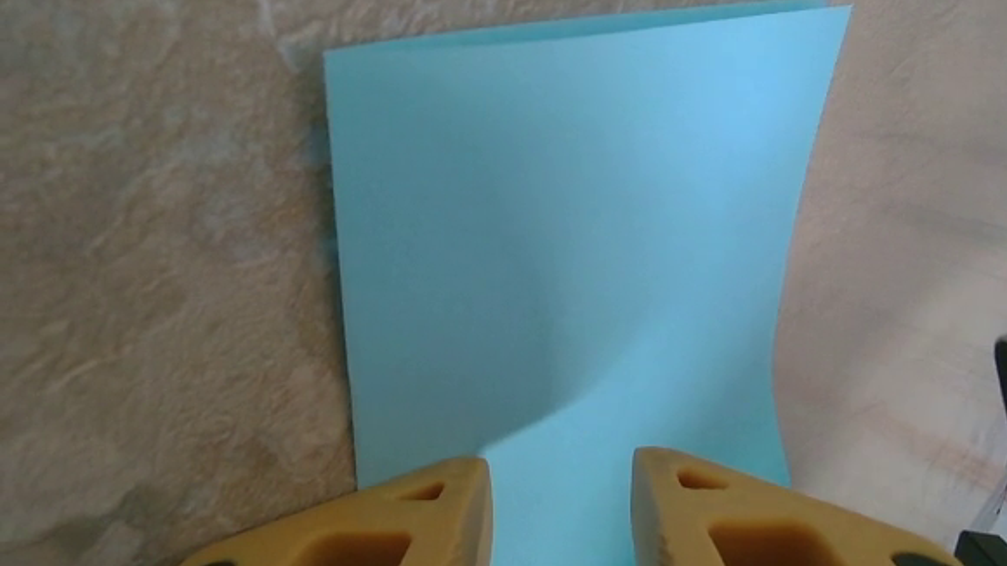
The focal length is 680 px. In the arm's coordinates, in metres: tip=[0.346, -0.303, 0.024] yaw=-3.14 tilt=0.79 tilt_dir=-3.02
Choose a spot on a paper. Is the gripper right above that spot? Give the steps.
Paper: at (568, 193)
Going straight down, the gripper lands at: (519, 454)
Error right in the picture ≈ 0.007 m
Error up in the picture ≈ 0.038 m
Picture right, in the arm's axes = (cos(yaw), sin(yaw)) = (cos(-3.14), sin(-3.14)) = (-1.000, -0.002)
Picture up, in the arm's axes = (-sin(yaw), cos(yaw)) = (0.002, -1.000)
Move = error right * picture right + error up * picture up = 0.007 * (-1.000, -0.002) + 0.038 * (0.002, -1.000) = (-0.007, -0.038) m
Target = tip + move = (0.346, -0.303) + (-0.007, -0.038) = (0.339, -0.341) m
Distance to move = sqrt((-0.007)^2 + (-0.038)^2) = 0.039 m
Lined up (within 0.02 m)? 0.039 >= 0.02, so no
